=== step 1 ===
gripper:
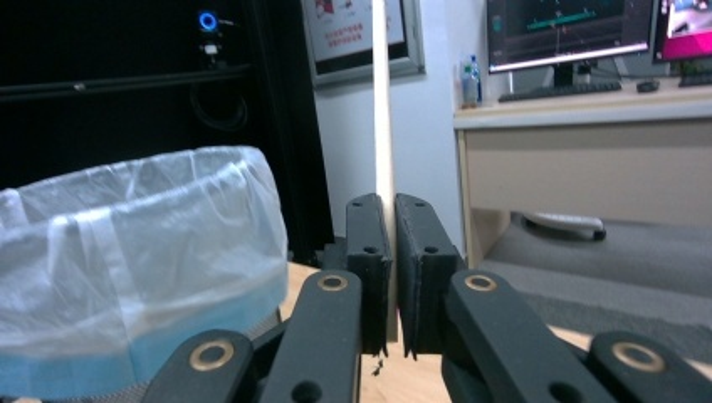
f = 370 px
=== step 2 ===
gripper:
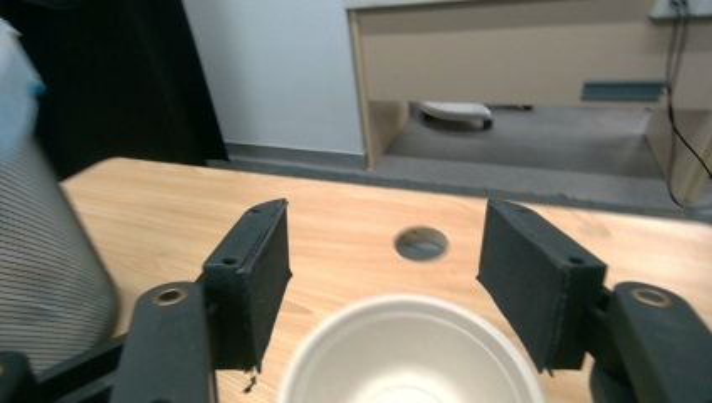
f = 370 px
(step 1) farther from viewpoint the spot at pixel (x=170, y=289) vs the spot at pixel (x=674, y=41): The spot at pixel (x=674, y=41).
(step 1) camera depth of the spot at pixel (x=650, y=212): 119 cm.
